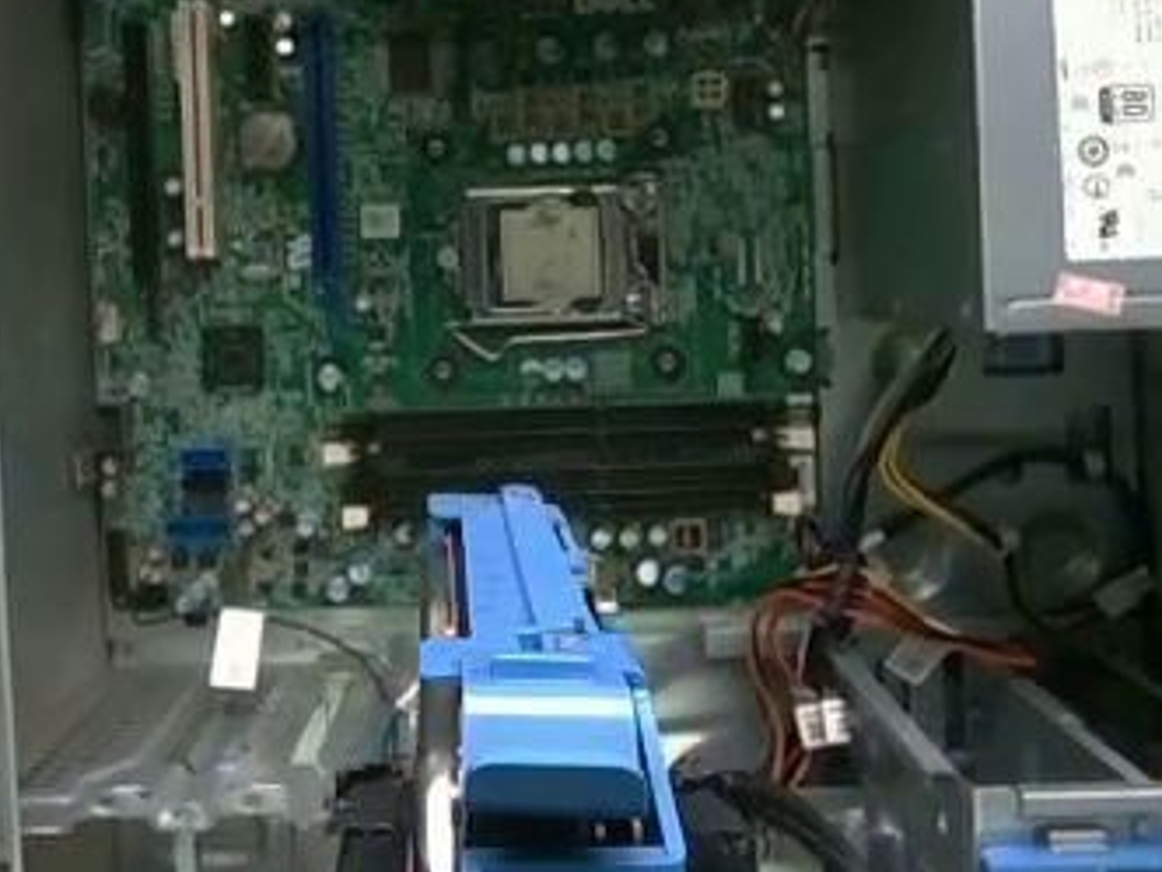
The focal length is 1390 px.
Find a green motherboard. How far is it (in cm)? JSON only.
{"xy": [456, 145], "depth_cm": 47.1}
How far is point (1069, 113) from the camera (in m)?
0.318
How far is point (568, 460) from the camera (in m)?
0.466
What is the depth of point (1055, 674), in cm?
42.3
